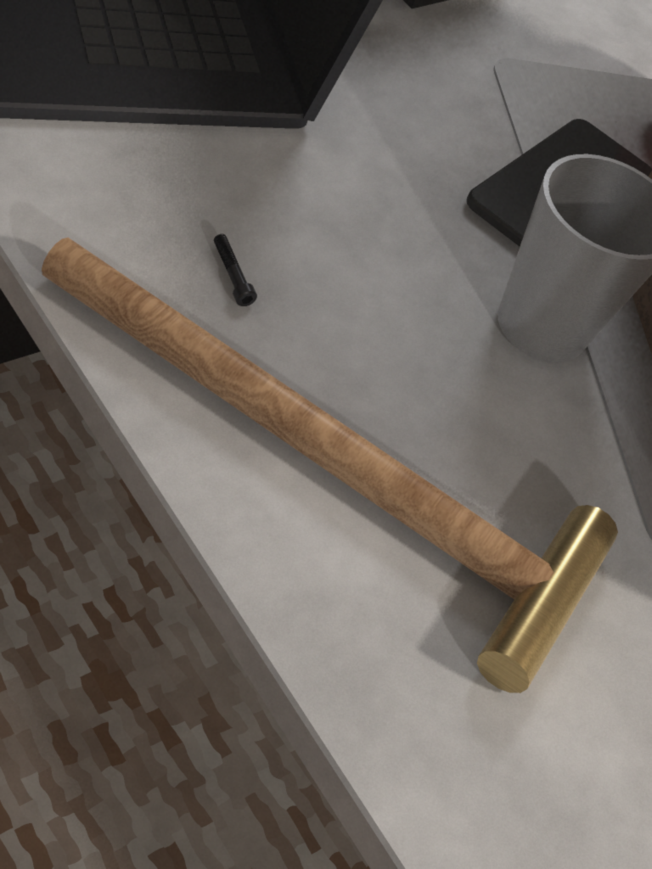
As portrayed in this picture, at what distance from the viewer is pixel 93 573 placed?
1.438m

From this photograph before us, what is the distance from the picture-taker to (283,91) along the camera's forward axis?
0.810m

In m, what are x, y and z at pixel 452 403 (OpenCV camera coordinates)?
(0.070, -0.017, 0.699)

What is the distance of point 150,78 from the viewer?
783mm

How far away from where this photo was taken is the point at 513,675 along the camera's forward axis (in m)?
0.583

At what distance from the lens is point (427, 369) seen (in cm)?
71.0

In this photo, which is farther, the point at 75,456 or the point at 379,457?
the point at 75,456

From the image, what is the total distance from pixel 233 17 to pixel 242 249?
0.685ft

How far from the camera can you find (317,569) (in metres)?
0.609

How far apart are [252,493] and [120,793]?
76.7cm

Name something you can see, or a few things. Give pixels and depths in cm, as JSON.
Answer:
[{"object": "bolt", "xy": [235, 272], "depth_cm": 70.3}, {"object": "cup", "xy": [572, 268], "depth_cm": 67.0}]

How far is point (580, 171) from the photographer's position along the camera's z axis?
2.309 feet

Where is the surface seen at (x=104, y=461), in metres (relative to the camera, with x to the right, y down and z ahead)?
(-0.271, 0.033, 1.535)

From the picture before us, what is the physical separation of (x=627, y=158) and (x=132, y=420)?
42.7 cm

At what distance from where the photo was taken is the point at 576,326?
2.314 ft

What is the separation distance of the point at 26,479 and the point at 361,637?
973 mm

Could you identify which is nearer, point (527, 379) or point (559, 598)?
point (559, 598)

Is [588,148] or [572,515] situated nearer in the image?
[572,515]
